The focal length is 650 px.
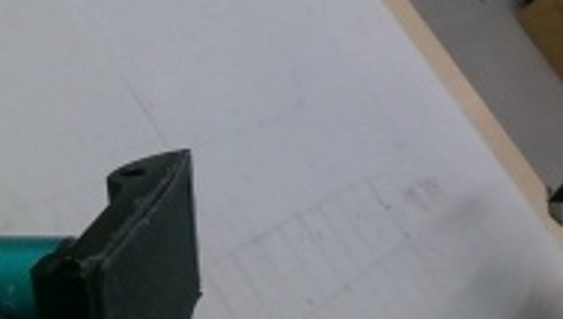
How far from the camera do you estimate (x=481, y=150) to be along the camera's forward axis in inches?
22.07

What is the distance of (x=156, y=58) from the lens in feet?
1.196

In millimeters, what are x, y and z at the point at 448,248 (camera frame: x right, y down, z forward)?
(118, 63, 444)

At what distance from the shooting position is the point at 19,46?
31.1 cm

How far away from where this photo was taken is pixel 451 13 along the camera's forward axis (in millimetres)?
2670

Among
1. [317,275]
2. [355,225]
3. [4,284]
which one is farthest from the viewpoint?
[355,225]

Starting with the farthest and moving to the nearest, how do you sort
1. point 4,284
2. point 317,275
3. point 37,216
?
point 317,275 > point 37,216 > point 4,284

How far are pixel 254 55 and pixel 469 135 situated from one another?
233 mm

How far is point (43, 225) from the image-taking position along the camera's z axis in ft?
0.882

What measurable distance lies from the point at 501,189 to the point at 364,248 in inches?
8.35

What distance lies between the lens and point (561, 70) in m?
3.134

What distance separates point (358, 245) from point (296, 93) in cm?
11.1

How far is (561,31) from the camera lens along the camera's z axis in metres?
3.081

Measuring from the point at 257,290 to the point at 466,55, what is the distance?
2375 mm

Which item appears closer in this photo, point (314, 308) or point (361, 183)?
point (314, 308)

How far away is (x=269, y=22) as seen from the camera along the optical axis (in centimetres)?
45.8

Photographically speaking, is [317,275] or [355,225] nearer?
[317,275]

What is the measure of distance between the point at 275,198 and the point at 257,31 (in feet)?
0.445

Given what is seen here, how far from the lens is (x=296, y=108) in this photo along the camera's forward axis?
1.386 feet

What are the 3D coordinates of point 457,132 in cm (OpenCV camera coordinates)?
(15.2, -2.3, 54.7)

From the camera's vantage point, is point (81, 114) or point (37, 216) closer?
point (37, 216)

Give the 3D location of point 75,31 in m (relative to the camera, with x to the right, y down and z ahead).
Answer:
(-0.103, -0.065, 0.338)

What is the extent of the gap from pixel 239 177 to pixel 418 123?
21.0 cm
